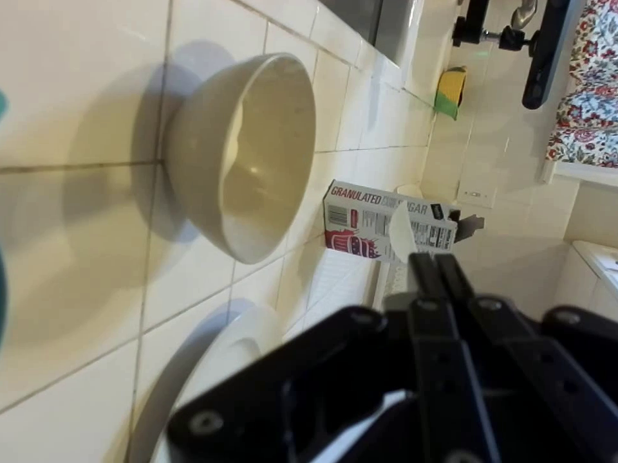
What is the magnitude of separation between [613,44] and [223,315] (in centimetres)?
126.8

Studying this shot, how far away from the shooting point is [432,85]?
1.22 meters

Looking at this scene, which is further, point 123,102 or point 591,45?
point 591,45

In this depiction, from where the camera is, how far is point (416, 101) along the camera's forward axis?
1.05 m

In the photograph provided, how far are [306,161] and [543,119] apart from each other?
1215 millimetres

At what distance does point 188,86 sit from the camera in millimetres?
288

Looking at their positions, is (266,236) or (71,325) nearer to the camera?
(71,325)

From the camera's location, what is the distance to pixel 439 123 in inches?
55.21

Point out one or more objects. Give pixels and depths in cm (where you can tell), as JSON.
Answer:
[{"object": "spoon", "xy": [400, 233]}, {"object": "bowl", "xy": [203, 148], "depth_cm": 23.7}]

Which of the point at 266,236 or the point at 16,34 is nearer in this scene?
the point at 16,34

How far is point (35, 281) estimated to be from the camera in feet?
0.73

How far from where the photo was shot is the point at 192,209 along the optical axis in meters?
0.26

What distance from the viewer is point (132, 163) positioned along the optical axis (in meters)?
0.26

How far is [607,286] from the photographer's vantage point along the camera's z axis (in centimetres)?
94.0

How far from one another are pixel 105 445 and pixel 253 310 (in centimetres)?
14.8

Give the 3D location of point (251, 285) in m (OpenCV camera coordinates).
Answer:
(-0.053, 0.050, 0.449)

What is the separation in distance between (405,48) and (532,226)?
83.6cm

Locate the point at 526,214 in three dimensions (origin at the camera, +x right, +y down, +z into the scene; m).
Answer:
(0.666, -0.052, 1.393)
